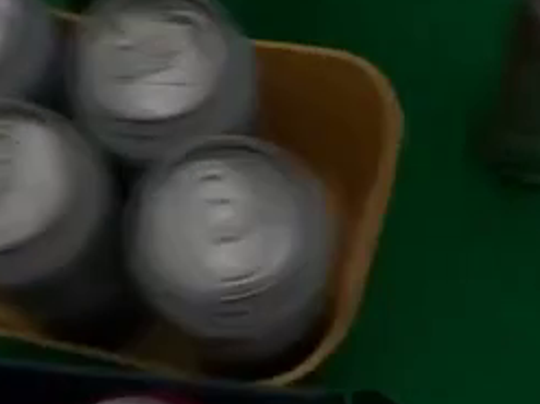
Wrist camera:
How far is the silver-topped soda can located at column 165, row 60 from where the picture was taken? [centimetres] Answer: 24.0
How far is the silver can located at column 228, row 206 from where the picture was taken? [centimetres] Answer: 22.2
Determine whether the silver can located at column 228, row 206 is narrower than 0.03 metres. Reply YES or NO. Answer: NO.
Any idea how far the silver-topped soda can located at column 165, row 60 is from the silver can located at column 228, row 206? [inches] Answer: 2.3
